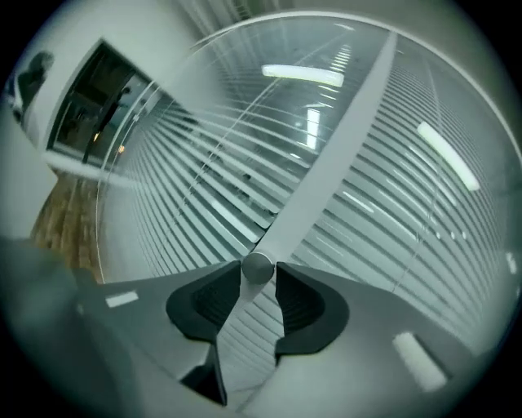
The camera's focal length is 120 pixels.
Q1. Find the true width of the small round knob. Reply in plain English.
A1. Probably around 2.6 cm.

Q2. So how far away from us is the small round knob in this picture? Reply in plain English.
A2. Approximately 8.9 cm.

